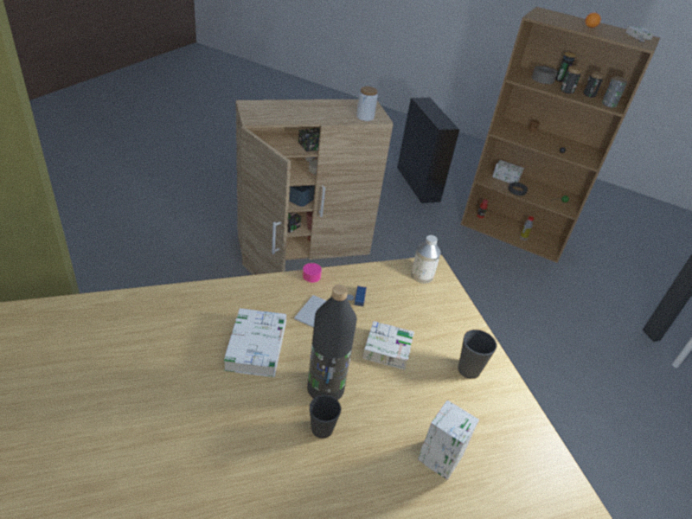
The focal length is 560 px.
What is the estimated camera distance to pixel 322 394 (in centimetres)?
124.1

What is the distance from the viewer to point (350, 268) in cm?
163.3

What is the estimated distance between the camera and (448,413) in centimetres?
111.3

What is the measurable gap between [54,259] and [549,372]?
6.515 feet

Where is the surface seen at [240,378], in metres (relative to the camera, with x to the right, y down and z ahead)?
(-0.244, 0.274, 1.288)

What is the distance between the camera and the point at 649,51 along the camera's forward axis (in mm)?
2329

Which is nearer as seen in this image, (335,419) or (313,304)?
(335,419)

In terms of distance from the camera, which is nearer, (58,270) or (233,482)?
(233,482)

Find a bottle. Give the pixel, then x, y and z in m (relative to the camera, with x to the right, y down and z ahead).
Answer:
(426,260), at (0.224, 0.004, 1.565)

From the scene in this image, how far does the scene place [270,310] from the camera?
57.66 inches

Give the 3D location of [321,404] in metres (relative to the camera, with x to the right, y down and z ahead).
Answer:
(-0.053, 0.310, 1.197)

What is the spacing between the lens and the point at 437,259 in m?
1.571

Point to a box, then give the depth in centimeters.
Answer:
(388,345), 136.9 centimeters

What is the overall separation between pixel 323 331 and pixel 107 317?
1.982ft

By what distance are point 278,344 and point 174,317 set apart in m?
0.291

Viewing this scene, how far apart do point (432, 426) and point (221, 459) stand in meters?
0.428

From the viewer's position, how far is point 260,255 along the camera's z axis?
8.391 ft

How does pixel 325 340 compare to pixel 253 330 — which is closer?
pixel 325 340

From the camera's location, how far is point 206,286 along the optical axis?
59.35 inches

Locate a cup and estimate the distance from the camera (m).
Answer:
(325, 413), 1.211 m
